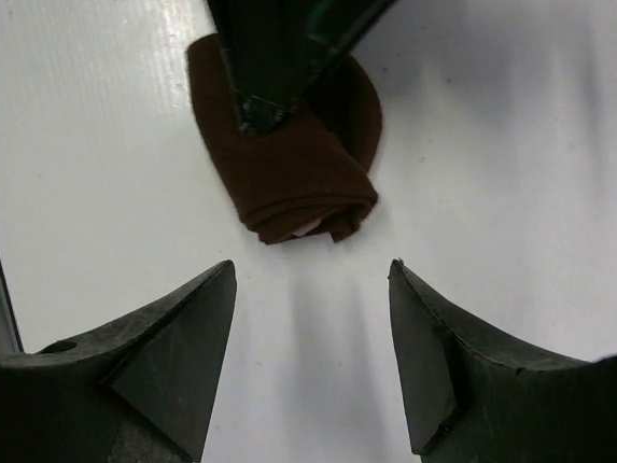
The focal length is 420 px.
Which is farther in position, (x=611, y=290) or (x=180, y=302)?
(x=611, y=290)

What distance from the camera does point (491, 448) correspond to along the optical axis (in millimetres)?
62

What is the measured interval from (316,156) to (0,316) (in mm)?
186

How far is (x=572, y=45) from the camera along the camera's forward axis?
19.8 centimetres

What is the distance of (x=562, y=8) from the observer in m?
0.195

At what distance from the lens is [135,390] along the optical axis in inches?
3.01

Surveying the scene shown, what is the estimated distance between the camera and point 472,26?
0.648 feet

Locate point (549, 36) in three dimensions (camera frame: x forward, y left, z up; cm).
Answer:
(19.7, -11.8, 9.5)

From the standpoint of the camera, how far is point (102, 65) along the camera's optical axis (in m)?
0.205

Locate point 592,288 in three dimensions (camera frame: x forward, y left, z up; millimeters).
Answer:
(215, -149, -30)

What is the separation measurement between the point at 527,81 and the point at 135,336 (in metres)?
0.206

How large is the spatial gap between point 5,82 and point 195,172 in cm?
10.0

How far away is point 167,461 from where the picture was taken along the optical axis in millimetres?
92

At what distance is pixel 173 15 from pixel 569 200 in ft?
0.708

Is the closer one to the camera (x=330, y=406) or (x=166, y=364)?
(x=166, y=364)

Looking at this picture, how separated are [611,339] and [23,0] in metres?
0.341

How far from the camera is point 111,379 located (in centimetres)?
6.8

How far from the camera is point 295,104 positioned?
16.3 cm

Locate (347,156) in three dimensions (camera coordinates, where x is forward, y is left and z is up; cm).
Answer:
(18.2, -1.7, 3.2)

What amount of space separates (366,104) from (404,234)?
2.62 inches

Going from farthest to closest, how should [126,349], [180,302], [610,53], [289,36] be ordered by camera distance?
[610,53] > [289,36] > [180,302] > [126,349]

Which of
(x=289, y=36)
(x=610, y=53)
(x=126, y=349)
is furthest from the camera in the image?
(x=610, y=53)

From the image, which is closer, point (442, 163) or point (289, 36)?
point (289, 36)
